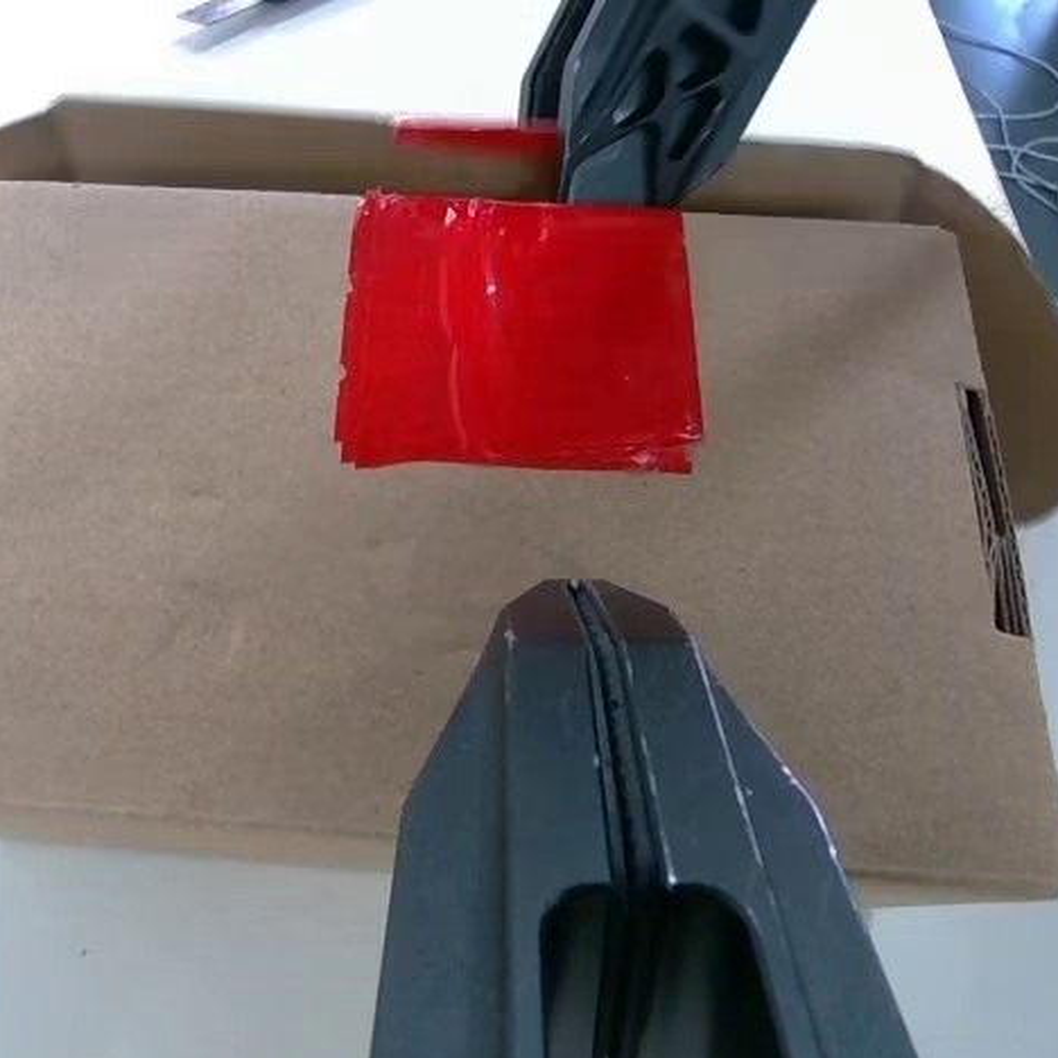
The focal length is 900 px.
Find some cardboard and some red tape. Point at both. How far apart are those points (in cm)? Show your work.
Cardboard: pixel (109, 604), depth ≈ 10.2 cm
Red tape: pixel (516, 333), depth ≈ 11.8 cm
Gap in the image plane ≈ 5.8 cm
Depth gap = 11.8 - 10.2 = 1.6 cm
Total distance = √(gap in the image plane² + depth gap²) = √(5.8² + 1.6²) = 6.0 cm
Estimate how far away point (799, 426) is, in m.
0.116
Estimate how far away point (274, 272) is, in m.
0.122
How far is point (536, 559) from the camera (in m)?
0.105
